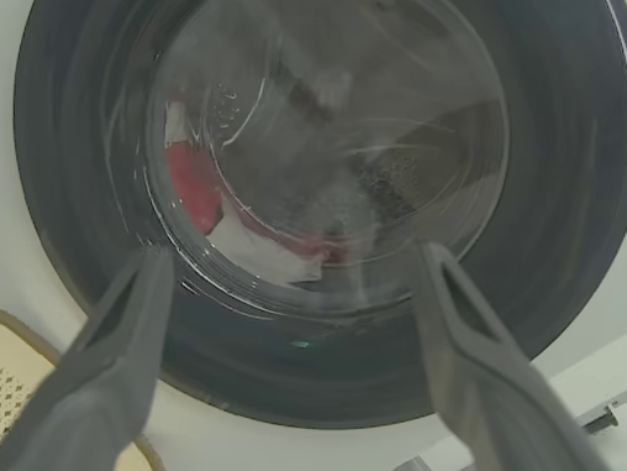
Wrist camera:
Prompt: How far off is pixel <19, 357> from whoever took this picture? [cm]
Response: about 53.2cm

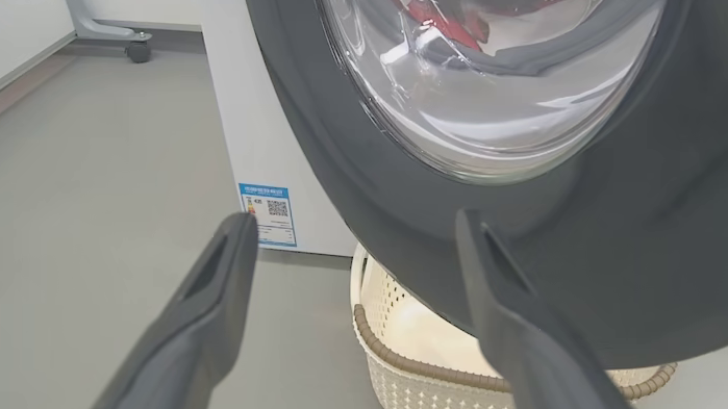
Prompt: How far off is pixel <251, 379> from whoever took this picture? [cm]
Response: about 55.5cm

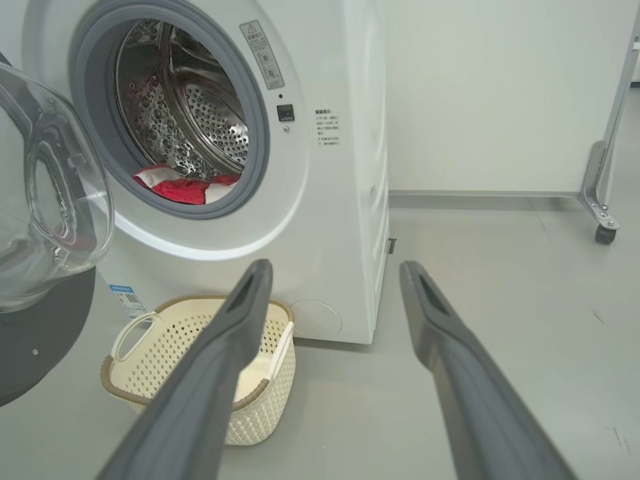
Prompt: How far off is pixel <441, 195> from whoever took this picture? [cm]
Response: about 113.6cm

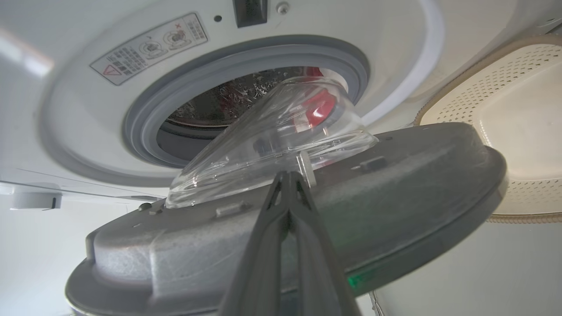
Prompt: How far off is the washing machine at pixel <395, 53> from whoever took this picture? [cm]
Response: about 23.1cm

